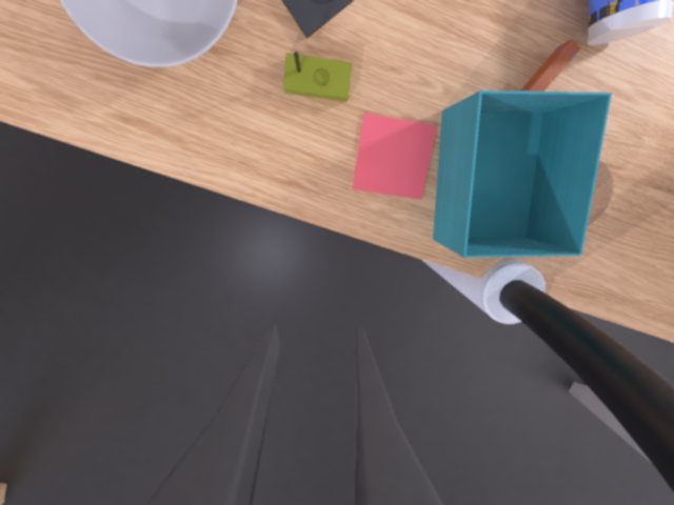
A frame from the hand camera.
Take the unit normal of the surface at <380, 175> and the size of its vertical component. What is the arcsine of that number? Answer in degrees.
90°.
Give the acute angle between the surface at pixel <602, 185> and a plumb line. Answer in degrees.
90°.
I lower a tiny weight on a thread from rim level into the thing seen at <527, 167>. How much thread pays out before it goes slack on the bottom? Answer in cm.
9.5 centimeters.
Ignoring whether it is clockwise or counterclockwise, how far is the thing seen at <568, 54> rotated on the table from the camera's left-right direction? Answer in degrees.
51°.
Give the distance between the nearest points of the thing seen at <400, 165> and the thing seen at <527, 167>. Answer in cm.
0.6 centimeters.
